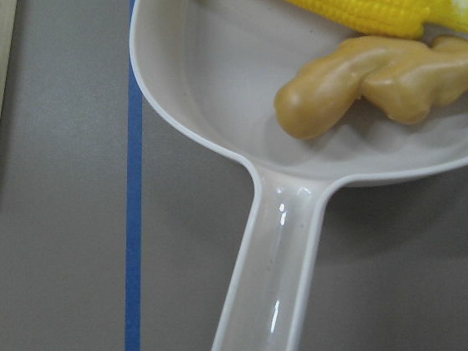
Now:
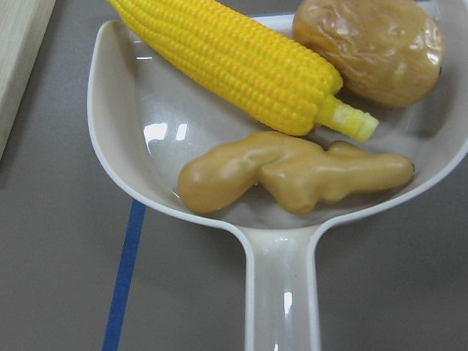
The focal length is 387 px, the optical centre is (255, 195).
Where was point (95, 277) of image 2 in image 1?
[114, 293]
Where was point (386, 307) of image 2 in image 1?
[429, 258]
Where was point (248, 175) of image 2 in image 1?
moved
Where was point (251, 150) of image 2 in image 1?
moved
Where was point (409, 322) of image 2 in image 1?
[457, 269]
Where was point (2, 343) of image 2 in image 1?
out of view
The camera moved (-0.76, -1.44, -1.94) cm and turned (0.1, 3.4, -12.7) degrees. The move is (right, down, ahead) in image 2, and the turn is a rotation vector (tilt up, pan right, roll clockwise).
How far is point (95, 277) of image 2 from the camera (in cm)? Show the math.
Same point in image 1: (114, 293)
Lens distortion: small
With the camera's turn undone = (114, 293) rotated by (-0.1, -3.4, 12.7) degrees = (69, 259)
Disparity in x = 69 - 95 = -26 px
Pixels from centre = 69 - 255 = -186 px
Depth = (focal length · move right - pixels from centre · move ahead) / disparity = (387 · (-0.76) - (-186) · (-1.94)) / (-26) = (-294.12 - 360.84) / (-26) = -654.96 / (-26) = 25.2 cm
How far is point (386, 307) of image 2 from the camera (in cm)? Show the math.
Same point in image 1: (429, 258)
Lens distortion: small
With the camera's turn undone = (429, 258) rotated by (-0.1, -3.4, 12.7) degrees = (385, 291)
Disparity in y = 291 - 307 = -16 px
Pixels from centre = 291 - 195 = 96 px
Depth = (focal length · move down - pixels from centre · move ahead) / disparity = (387 · (-1.44) - 96 · (-1.94)) / (-16) = (-557.28 - (-186.24)) / (-16) = -371.04 / (-16) = 23.2 cm
